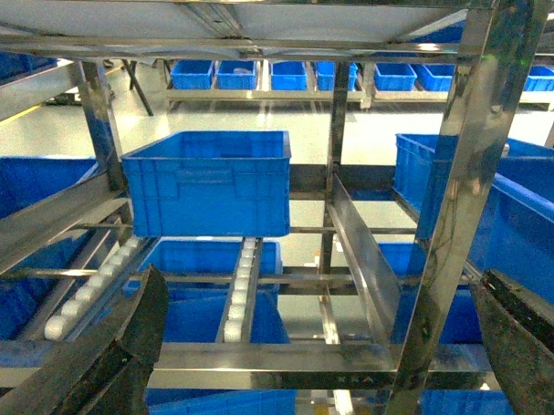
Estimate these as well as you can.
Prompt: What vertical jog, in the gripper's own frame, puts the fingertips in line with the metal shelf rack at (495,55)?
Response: 3.1 cm up

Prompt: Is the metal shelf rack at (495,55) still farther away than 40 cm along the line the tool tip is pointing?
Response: No

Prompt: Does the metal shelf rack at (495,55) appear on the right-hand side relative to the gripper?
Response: Yes

